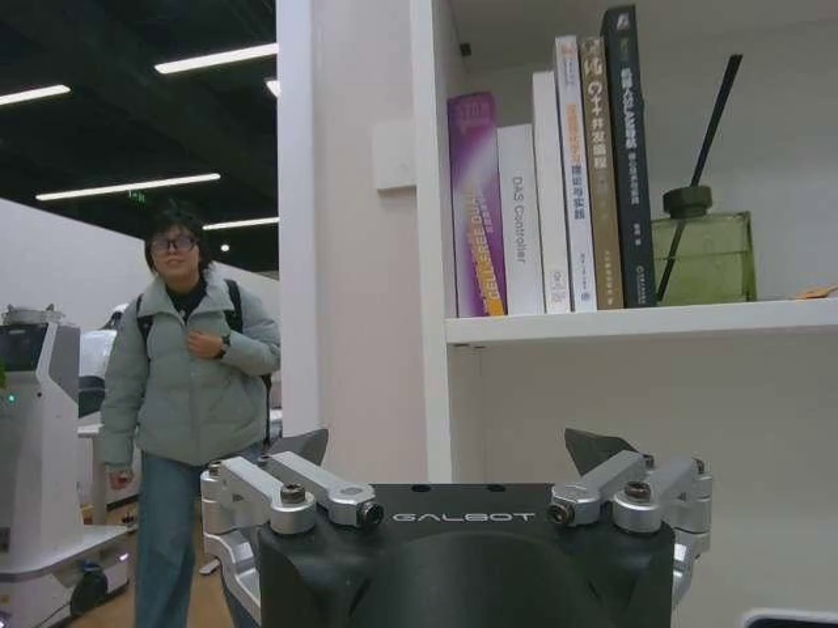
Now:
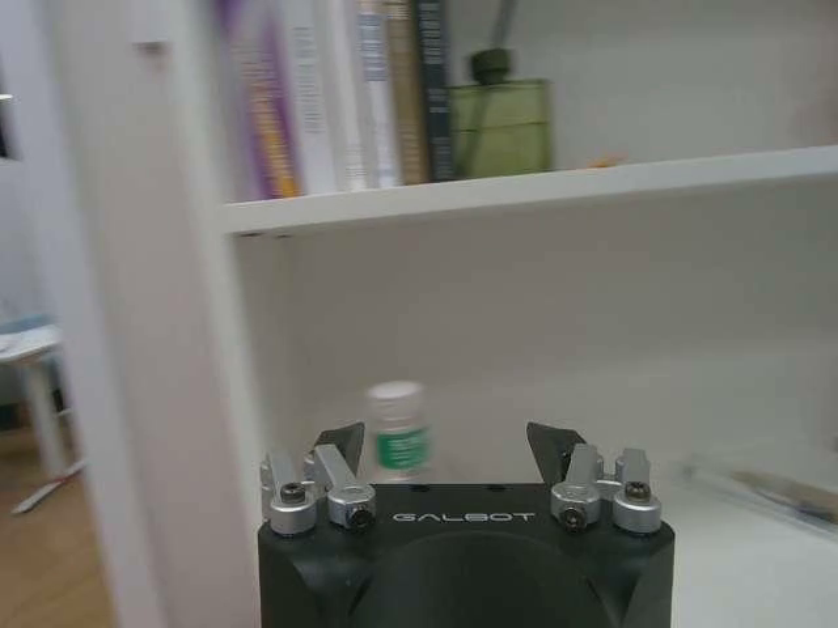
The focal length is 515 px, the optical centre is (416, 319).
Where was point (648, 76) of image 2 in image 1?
out of view
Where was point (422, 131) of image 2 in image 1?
[619, 261]
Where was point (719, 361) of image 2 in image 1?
out of view
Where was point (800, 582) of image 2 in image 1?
out of view
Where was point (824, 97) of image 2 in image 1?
out of view
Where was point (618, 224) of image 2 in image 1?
out of view
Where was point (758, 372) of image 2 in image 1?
out of view
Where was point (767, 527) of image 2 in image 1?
out of view
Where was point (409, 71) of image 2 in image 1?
[609, 209]
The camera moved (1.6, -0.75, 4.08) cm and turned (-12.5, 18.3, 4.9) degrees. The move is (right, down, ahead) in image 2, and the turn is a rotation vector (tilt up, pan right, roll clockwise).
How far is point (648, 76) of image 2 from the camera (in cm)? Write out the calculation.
Match in image 1: out of view, so can't triangulate
Depth by eye ≈ 52.3 cm
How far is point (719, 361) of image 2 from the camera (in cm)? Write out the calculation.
Match in image 1: out of view, so can't triangulate
Depth by eye ≈ 57.9 cm
